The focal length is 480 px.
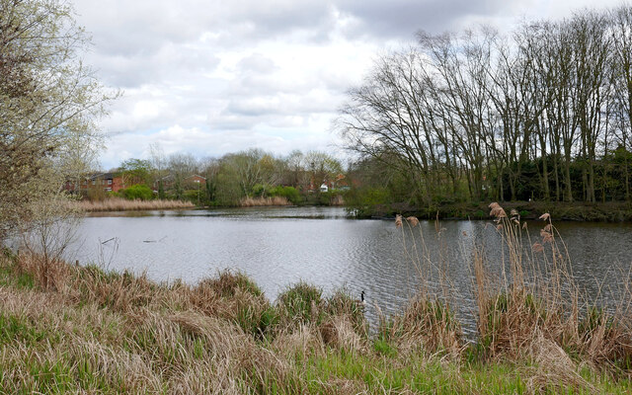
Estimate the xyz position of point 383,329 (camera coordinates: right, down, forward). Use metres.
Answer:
(0.79, 1.54, 5.66)

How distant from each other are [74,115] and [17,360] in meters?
8.13

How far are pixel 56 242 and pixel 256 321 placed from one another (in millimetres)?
5800

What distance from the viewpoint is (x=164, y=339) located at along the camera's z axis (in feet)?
14.7

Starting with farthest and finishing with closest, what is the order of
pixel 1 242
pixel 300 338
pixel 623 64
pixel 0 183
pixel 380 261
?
pixel 623 64 > pixel 380 261 > pixel 1 242 > pixel 0 183 > pixel 300 338

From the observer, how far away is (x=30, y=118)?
9.37m

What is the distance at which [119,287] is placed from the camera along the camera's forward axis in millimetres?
7539

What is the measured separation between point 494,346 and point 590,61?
2509cm

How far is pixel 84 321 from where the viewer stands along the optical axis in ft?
16.8

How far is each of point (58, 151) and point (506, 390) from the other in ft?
32.7

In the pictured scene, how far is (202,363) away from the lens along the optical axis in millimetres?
3844

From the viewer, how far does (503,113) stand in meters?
29.4

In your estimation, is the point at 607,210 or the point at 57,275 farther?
the point at 607,210

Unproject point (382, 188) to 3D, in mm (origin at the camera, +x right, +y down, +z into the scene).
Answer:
(4542, -639, 32938)

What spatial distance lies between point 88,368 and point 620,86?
2770 centimetres

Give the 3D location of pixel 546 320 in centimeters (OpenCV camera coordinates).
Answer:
(261, 139, 547)

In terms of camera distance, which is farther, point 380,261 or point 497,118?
point 497,118

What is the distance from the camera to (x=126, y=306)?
6930 mm

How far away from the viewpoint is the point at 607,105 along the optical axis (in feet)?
82.7

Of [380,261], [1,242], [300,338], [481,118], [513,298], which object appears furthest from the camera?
[481,118]

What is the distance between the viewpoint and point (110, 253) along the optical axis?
686 inches

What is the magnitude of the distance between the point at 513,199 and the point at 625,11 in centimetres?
1162

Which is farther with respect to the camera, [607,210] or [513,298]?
[607,210]
